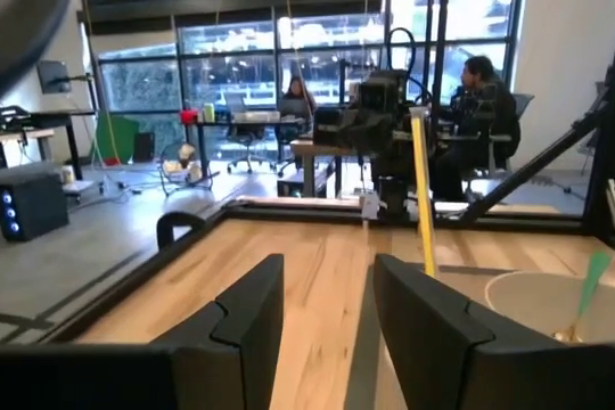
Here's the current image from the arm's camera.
Q1. hmm, the bowl @ (531,296)... left of my hand or right?
A1. Right.

Q2. What's the image-vertical offset of the bowl @ (531,296) from the gripper's line in the wrist camera in cm?
A2. Down 16.6 centimetres.

Q3. How far forward of the tool tip is the bowl @ (531,296), along the tool axis in cm?
A3. Approximately 23.9 centimetres.

